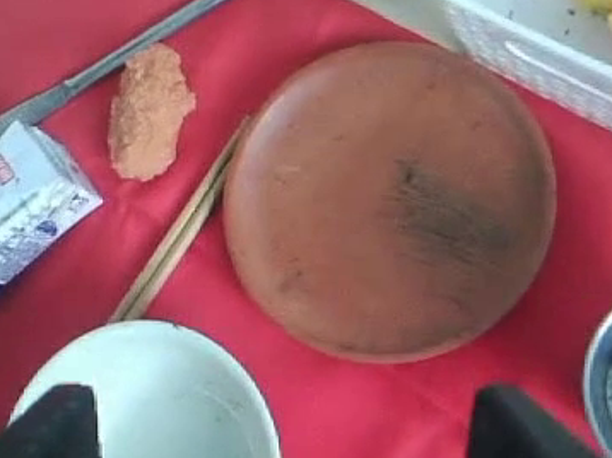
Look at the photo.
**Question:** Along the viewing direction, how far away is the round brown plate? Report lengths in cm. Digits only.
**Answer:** 38.5

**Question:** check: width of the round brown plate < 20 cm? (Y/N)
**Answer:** Y

